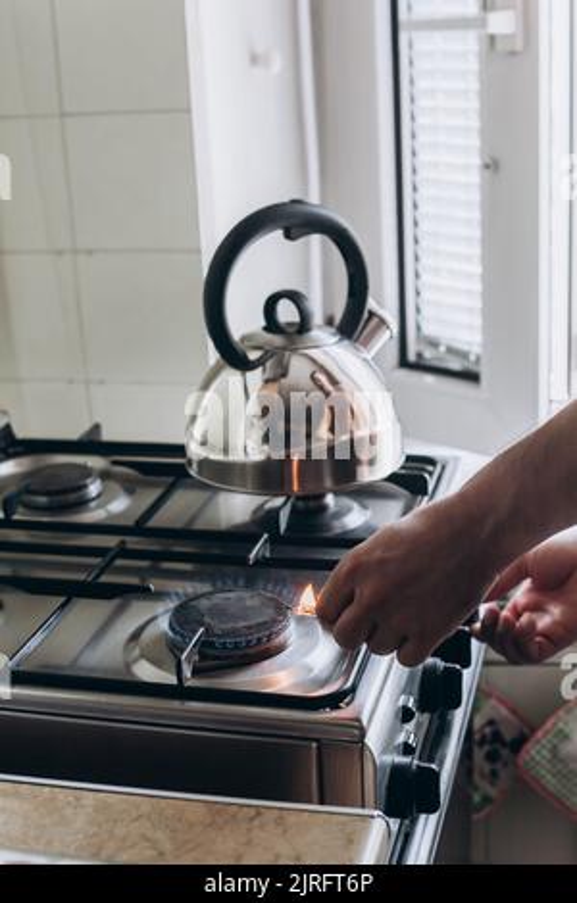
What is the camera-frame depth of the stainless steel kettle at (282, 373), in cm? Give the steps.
Edge pixels: (293, 199), (293, 497)
Real size parallel to the image plane ≈ 28.6 cm
Size in pixels = 497 - 199 = 298 px
Focal length ≈ 1340 px
Depth = focal length · real size / size in pixels = 1340 · 28.6 / 298 = 128.6 cm
